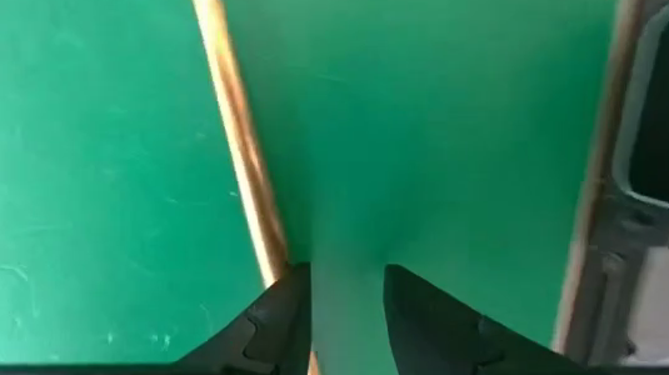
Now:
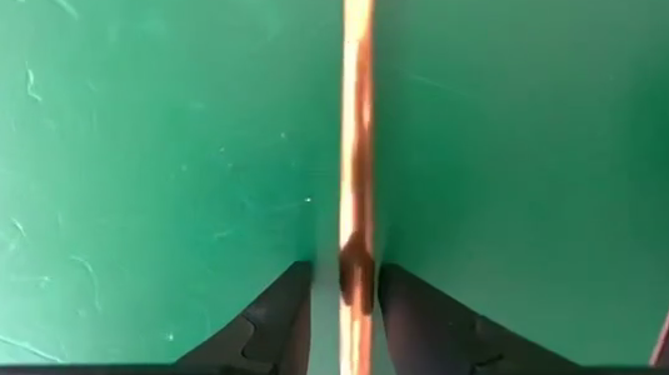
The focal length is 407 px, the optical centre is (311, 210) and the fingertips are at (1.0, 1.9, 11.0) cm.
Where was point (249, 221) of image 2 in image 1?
[176, 219]
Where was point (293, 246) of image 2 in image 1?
[226, 240]
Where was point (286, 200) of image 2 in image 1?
[212, 196]
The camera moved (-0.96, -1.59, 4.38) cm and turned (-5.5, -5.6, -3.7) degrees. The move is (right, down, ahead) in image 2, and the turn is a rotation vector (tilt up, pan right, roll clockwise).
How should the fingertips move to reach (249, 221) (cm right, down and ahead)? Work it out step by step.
In image 1: (176, 219)
Lens distortion: small
Corrected for the turn = (176, 219) rotated by (5.5, 5.6, 3.7) degrees = (219, 173)
Shift in y = 173 − 221 = -48 px
Pixels from centre = 173 − 210 = -37 px
Depth = (focal length × move down − pixels from centre × move ahead) / shift = (407 × (-1.59) − (-37) × 4.38) / (-48) = (-647.13 − (-162.06)) / (-48) = -485.07 / (-48) = 10.1 cm
Right of the camera = (x − centre x) × depth / focal length = (249 − 311) × 10.1 / 407 = -1.5 cm
Down from the camera = (y − centre y) × depth / focal length = (221 − 210) × 10.1 / 407 = 0.3 cm
Offset = (right, down, depth) − fingertips = (-1.5, 0.3, 10.1) − (1.0, 1.9, 11.0) = (-2.5, -1.6, -0.9) cm
Would the fingertips close on that exact spot? no
